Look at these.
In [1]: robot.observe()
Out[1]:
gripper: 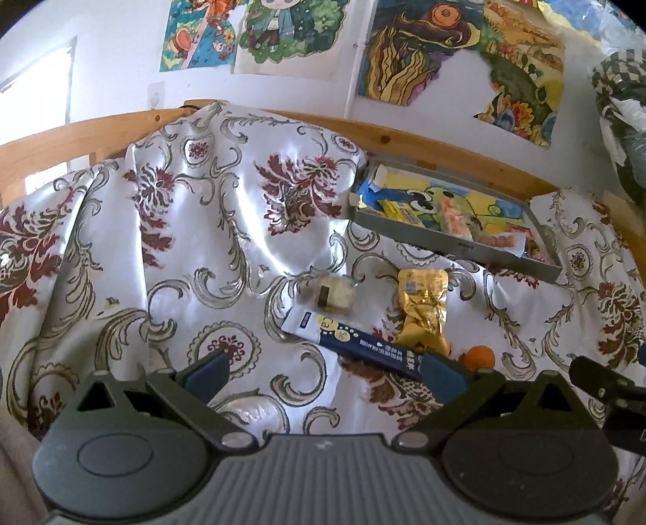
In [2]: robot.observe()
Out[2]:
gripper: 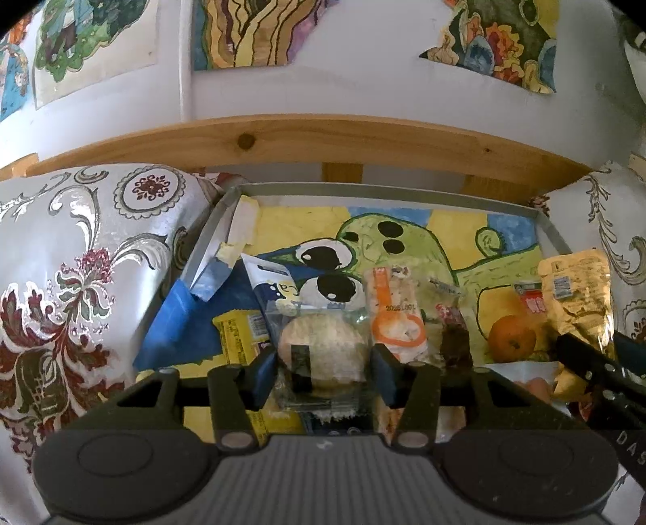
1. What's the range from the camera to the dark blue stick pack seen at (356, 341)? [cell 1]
29.8 cm
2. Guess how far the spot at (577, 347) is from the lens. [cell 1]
31.7 cm
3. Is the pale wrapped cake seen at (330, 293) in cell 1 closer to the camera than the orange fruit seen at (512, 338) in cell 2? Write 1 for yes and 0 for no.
0
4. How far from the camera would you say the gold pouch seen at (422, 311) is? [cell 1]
32.9 cm
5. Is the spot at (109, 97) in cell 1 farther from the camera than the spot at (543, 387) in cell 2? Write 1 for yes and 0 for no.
1
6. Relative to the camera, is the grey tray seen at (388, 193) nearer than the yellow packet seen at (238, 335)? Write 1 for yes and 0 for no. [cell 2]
0
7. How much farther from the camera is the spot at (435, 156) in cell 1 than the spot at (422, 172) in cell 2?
26.9 cm
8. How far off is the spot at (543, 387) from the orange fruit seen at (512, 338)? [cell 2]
4.4 cm
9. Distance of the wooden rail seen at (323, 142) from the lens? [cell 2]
29.6 cm
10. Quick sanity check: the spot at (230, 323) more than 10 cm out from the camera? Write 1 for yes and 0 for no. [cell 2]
1
